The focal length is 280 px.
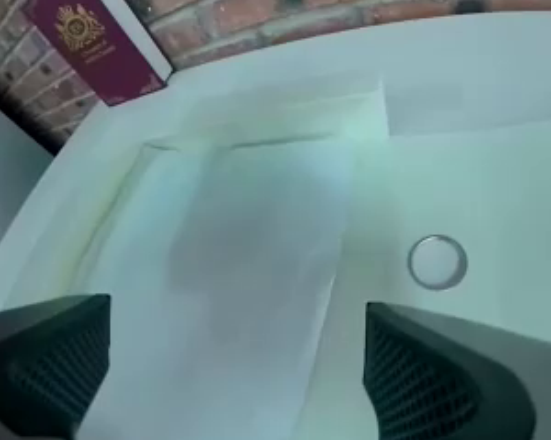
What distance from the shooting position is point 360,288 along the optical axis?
146 millimetres

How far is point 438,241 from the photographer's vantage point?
14.0cm

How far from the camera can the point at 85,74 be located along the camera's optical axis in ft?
1.111

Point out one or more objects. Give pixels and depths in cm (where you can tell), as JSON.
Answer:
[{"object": "paper", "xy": [237, 255], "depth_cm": 18.4}, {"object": "small ring", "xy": [436, 263]}]

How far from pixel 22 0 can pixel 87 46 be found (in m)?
0.192

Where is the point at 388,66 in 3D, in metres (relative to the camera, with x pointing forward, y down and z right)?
(0.213, -0.129, 0.103)

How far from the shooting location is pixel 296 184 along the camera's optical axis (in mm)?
194

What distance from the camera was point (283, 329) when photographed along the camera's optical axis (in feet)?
0.500

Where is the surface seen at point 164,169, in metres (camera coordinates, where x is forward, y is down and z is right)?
(0.259, -0.049, -0.111)

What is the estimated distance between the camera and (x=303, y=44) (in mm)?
275

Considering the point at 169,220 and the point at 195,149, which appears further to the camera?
the point at 195,149

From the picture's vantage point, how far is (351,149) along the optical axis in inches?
7.35

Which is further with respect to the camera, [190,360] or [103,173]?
[103,173]

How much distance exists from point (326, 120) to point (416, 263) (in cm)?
10.5

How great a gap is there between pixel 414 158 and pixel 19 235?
19.63 inches

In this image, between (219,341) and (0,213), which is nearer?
(219,341)

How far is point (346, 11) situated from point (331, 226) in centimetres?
24.2

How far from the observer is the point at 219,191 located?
0.218 meters
